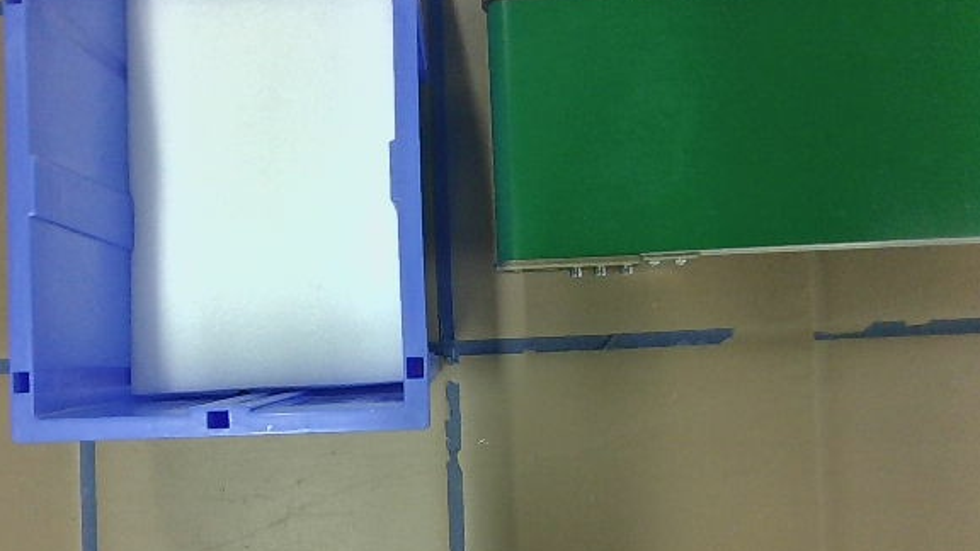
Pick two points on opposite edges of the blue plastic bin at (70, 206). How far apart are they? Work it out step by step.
True size: about 21.2 cm
Edge pixels: (9, 188), (419, 178)
Apparent size = sqrt((419 - 9)^2 + (188 - 178)^2) = 410 px
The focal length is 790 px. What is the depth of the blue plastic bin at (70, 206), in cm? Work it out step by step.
Distance from the camera = focal length * true size / apparent size = 790 * 21.2 / 410 = 40.8 cm
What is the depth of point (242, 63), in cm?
50.3
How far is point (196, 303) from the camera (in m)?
0.497
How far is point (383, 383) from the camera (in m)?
0.491
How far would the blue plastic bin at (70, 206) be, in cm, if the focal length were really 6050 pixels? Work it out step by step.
Distance from the camera = focal length * true size / apparent size = 6050 * 21.2 / 410 = 312.8 cm
